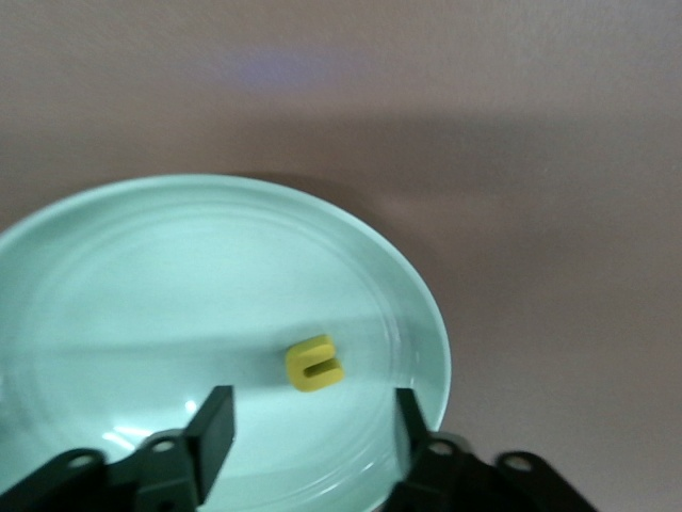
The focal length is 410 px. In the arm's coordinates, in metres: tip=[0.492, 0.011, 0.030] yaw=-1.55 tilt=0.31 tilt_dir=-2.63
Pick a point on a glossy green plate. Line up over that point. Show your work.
Glossy green plate: pixel (128, 277)
Going straight down, the gripper lands at: (311, 373)
Error right in the image ≈ -0.069 m
Error up in the image ≈ 0.050 m
Image right, in the arm's axes = (cos(yaw), sin(yaw)) = (cos(-1.55), sin(-1.55)) = (0.021, -1.000)
Image up, in the arm's axes = (-sin(yaw), cos(yaw)) = (1.000, 0.021)
Move = error right × image right + error up × image up = -0.069 × (0.021, -1.000) + 0.050 × (1.000, 0.021) = (0.049, 0.070) m
New position = tip + move = (0.492, 0.011) + (0.049, 0.070) = (0.541, 0.081) m
Length of the move = √(0.049² + 0.070²) = 0.085 m
Lined up already (within 0.02 m)? 0.085 ≥ 0.02, so no
